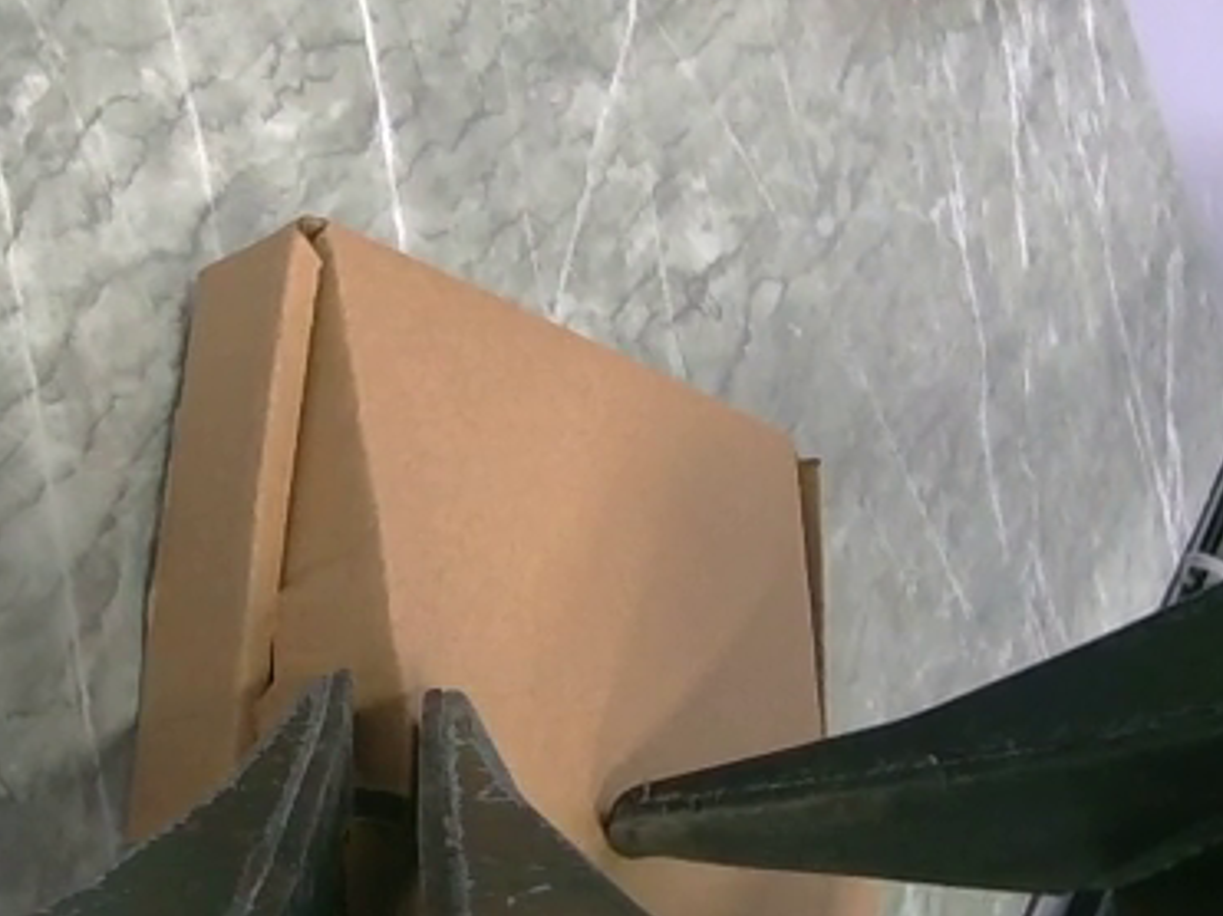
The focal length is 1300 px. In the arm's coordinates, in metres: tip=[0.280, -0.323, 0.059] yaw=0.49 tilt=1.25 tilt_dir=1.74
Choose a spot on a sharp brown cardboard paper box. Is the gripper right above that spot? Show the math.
Sharp brown cardboard paper box: pixel (426, 489)
Going straight down, the gripper lands at: (174, 742)
Error right in the image ≈ 0.013 m
Error up in the image ≈ 0.031 m
Image right, in the arm's axes = (cos(yaw), sin(yaw)) = (cos(0.49), sin(0.49)) = (0.882, 0.471)
Image up, in the arm's axes = (-sin(yaw), cos(yaw)) = (-0.471, 0.882)
Move = error right × image right + error up × image up = 0.013 × (0.882, 0.471) + 0.031 × (-0.471, 0.882) = (-0.003, 0.033) m
Goal = tip + move = (0.280, -0.323) + (-0.003, 0.033) = (0.277, -0.290) m
Distance to move = √((-0.003)² + 0.033²) = 0.033 m
Lined up (within 0.02 m)? 0.033 ≥ 0.02, so no
